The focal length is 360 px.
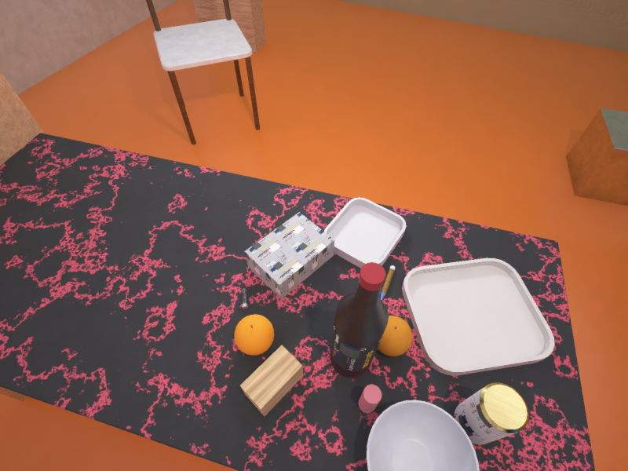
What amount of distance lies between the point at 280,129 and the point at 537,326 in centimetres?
175.5

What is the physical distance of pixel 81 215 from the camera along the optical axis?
864 millimetres

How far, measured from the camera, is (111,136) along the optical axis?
2073mm

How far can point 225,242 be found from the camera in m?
0.82

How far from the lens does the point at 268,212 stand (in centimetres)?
87.4

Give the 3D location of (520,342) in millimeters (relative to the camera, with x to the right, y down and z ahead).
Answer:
(392, 204, 676)

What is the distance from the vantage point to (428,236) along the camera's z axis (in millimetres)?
832

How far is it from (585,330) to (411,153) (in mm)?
1152

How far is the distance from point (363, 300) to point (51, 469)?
125.7 centimetres

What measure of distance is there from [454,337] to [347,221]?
34.3cm

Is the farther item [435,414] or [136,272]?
[136,272]

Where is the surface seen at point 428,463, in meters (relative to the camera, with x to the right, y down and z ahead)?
(0.179, 0.358, 0.557)

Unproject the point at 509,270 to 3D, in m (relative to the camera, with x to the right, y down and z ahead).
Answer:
(0.418, 0.075, 0.759)

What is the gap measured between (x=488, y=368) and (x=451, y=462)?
175mm

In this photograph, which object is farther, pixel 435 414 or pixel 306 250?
pixel 306 250

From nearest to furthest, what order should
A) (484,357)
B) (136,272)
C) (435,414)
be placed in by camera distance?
1. (435,414)
2. (484,357)
3. (136,272)

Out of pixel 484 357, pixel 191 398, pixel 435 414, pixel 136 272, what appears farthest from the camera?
pixel 136 272

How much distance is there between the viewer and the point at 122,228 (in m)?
0.84

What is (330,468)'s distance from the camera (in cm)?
55.6

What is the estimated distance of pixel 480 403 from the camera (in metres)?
0.50

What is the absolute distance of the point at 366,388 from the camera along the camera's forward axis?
0.56 m

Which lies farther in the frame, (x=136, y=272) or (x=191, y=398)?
(x=136, y=272)

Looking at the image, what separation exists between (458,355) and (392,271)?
20.4 centimetres
